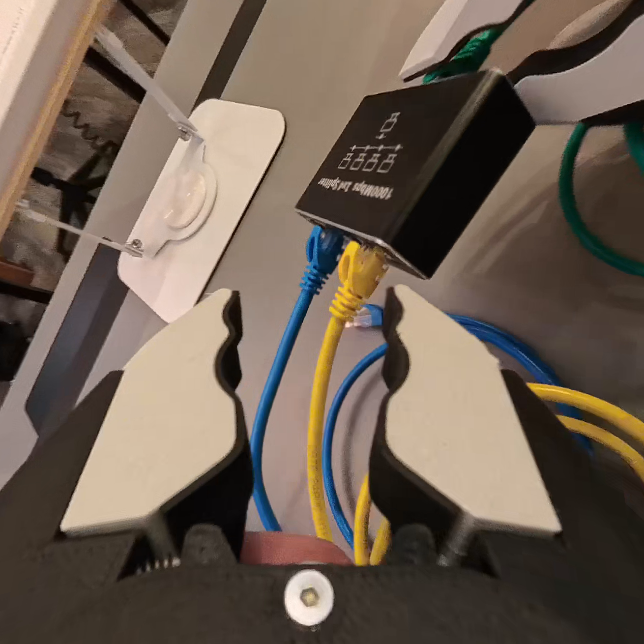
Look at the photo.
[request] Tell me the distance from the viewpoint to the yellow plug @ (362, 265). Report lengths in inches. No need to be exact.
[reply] Roughly 6 inches
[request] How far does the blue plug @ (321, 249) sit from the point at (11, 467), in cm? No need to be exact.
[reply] Roughly 56 centimetres
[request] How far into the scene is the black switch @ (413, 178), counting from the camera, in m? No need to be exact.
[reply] Roughly 0.13 metres
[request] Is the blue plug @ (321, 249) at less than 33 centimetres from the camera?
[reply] Yep
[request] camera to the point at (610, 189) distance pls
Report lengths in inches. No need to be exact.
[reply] Roughly 8 inches
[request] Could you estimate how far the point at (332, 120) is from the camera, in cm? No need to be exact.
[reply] Roughly 33 centimetres
